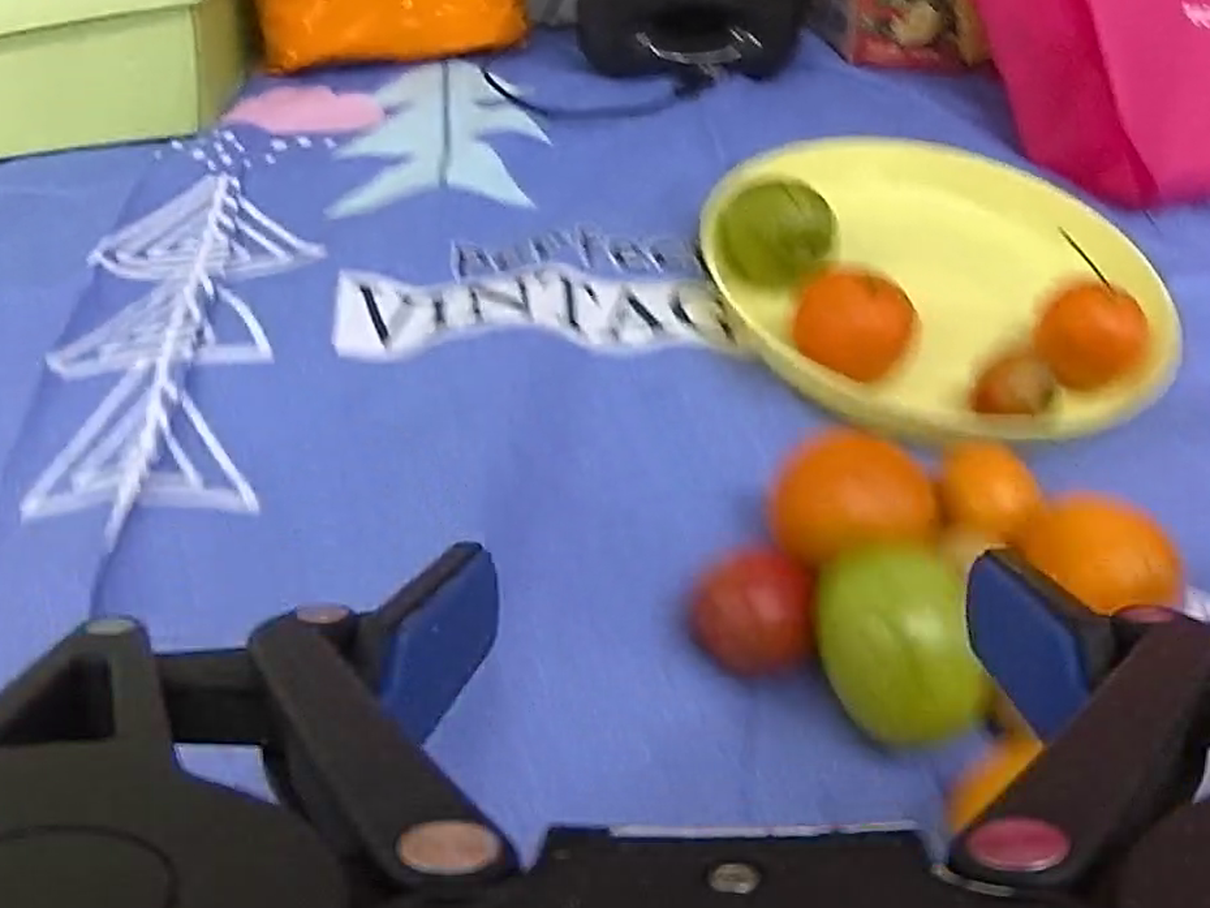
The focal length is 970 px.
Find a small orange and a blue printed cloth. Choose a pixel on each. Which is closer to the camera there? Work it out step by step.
Small orange: at (856, 323), depth ~ 30.7 cm
Blue printed cloth: at (197, 388), depth ~ 27.3 cm
Comparison: 27.3 < 30.7
Closer to the camera: blue printed cloth
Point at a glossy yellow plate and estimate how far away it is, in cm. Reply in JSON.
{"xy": [970, 236], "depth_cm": 40.9}
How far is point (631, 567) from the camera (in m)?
0.25
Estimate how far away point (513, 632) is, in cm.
22.2
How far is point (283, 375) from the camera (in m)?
0.28
